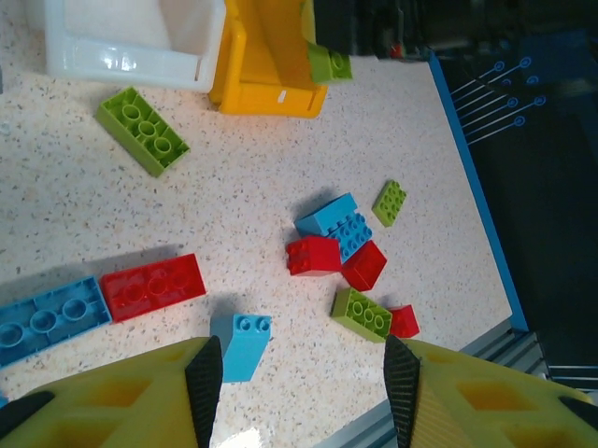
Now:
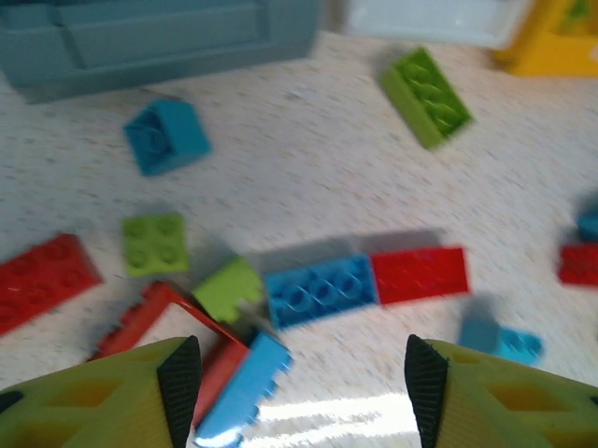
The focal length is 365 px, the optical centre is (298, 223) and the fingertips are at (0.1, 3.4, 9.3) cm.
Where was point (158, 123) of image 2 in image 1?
out of view
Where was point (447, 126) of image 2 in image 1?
[168, 156]
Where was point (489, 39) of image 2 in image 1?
[194, 85]
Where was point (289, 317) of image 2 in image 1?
[4, 357]
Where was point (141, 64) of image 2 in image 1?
out of view
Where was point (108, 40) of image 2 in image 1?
out of view
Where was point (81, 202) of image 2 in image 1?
out of view
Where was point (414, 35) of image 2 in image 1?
[122, 79]
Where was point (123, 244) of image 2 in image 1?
out of view
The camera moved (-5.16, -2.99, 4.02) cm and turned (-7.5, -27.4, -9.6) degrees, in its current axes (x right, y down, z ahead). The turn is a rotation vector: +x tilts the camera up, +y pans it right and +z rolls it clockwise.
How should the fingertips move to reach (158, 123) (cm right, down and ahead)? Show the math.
Match in image 1: out of view, so can't triangulate
Depth by eye ≈ 19.7 cm
Right of the camera ≈ -7.7 cm
Down from the camera ≈ -5.5 cm
From the fingertips = (right, down, depth) - fingertips = (-7.7, -5.5, 19.7) - (0.1, 3.4, 9.3) = (-7.8, -8.9, 10.4) cm
Between the fingers? no
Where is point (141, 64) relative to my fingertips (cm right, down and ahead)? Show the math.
Match in image 1: out of view, so can't triangulate
Depth by eye ≈ 17.7 cm
Right of the camera = (x - centre x) · depth / focal length = (141 - 298) · 17.7 / 365 = -7.6 cm
Down from the camera = (y - centre y) · depth / focal length = (64 - 223) · 17.7 / 365 = -7.7 cm
From the fingertips = (right, down, depth) - fingertips = (-7.6, -7.7, 17.7) - (0.1, 3.4, 9.3) = (-7.7, -11.1, 8.4) cm
Between the fingers? no
